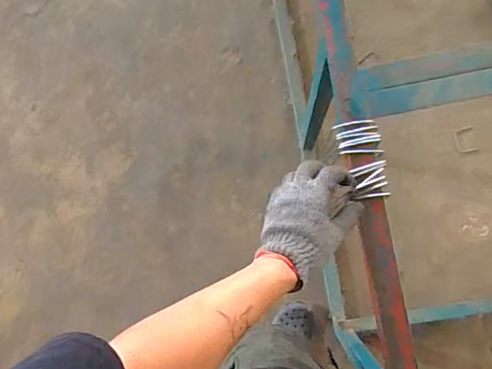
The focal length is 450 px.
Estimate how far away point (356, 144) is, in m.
0.577
